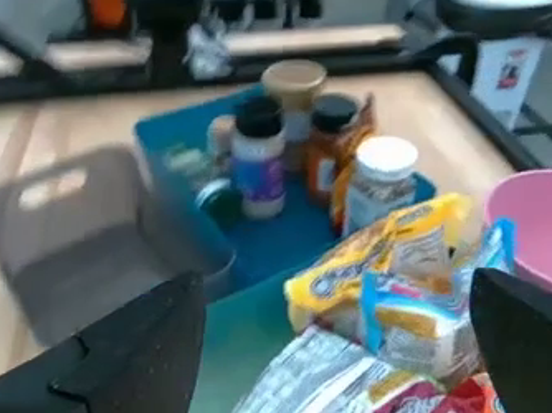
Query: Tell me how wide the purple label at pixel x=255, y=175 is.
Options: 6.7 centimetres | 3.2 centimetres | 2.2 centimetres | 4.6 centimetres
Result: 4.6 centimetres
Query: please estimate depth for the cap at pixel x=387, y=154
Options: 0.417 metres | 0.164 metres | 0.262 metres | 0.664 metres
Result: 0.417 metres
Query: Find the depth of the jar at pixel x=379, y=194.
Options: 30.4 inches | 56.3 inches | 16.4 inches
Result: 16.4 inches
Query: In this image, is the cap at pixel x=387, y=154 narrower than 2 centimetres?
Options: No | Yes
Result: No
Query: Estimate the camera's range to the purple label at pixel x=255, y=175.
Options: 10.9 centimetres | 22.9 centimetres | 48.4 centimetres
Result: 48.4 centimetres
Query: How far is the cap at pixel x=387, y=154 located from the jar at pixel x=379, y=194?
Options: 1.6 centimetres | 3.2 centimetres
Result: 3.2 centimetres
